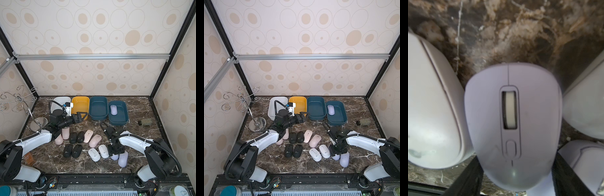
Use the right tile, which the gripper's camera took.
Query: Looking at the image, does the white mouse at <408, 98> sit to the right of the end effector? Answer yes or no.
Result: no
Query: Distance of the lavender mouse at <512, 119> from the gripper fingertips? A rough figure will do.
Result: Close to 2 inches.
